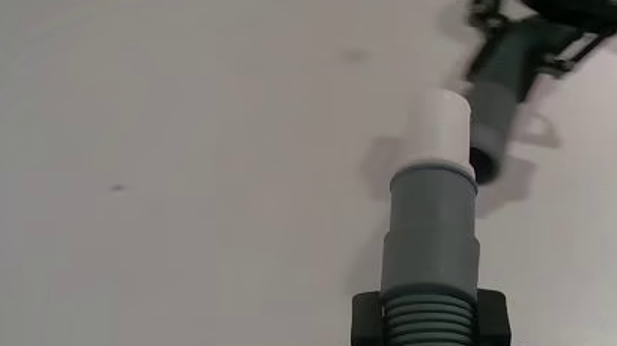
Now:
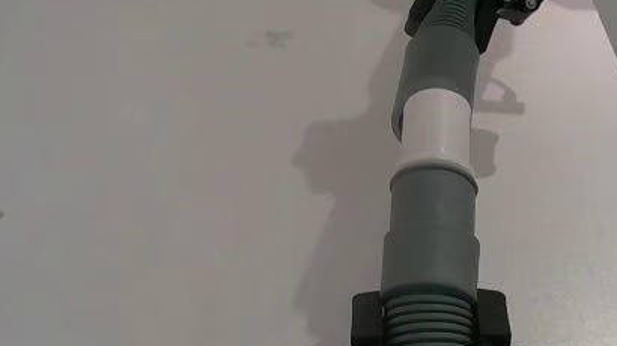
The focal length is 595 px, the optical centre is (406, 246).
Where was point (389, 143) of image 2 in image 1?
hidden
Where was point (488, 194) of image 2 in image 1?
[518, 217]
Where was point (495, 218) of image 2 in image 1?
[522, 239]
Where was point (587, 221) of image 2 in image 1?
[601, 251]
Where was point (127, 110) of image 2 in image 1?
[225, 109]
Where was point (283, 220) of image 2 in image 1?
[345, 219]
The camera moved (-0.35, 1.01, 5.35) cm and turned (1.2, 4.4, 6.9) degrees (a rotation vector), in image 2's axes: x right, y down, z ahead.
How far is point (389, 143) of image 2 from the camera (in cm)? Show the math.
Same point in image 1: hidden, so can't triangulate
Depth by eye ≈ 31.0 cm
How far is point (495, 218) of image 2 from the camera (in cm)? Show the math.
Same point in image 1: (522, 239)
Lens distortion: small
Without the rotation = (522, 239) rotated by (-1.2, -4.4, -6.9) degrees = (474, 240)
Shift in y = 240 - 218 = 22 px
Pixels from centre = 240 - 246 = -6 px
Depth = (focal length * move down - pixels from centre * move ahead) / shift = (595 * 1.01 - (-6) * 5.35) / 22 = (600.95 - (-32.1)) / 22 = 633.05 / 22 = 28.8 cm
